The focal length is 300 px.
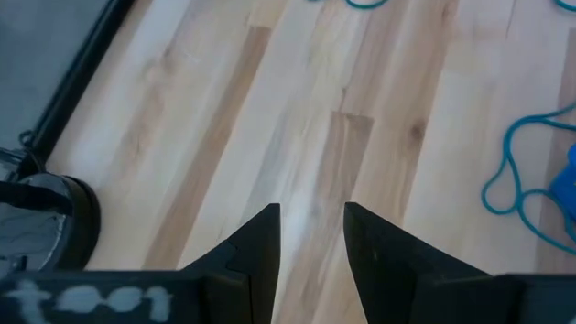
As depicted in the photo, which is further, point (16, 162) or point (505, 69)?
point (16, 162)

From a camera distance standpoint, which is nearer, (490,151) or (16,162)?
(490,151)

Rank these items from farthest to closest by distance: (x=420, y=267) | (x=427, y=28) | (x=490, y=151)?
1. (x=427, y=28)
2. (x=490, y=151)
3. (x=420, y=267)

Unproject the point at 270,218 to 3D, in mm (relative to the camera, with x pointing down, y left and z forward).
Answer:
(17, 5, 90)

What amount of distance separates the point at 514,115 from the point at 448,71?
64mm

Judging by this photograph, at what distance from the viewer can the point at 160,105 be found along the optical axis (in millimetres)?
335

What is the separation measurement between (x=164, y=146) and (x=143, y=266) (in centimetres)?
12.1

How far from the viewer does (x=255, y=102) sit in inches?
11.95

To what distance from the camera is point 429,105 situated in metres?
0.256

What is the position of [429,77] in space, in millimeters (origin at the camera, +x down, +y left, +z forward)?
(-76, -127, 264)

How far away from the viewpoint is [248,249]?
0.227ft

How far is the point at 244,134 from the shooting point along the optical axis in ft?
0.967

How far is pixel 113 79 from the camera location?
0.369 meters

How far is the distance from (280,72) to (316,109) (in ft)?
0.195

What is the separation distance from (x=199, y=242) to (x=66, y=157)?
210 millimetres

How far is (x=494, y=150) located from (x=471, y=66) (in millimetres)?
79

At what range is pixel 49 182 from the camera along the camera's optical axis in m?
0.304

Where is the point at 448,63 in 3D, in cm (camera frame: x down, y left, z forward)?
(-8.8, -14.3, 26.4)

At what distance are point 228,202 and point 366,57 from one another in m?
0.192

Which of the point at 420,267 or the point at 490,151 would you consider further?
the point at 490,151

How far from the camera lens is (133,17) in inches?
15.65

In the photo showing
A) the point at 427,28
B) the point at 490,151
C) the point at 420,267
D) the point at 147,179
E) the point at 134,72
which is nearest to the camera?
the point at 420,267

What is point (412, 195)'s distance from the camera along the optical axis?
23.6cm
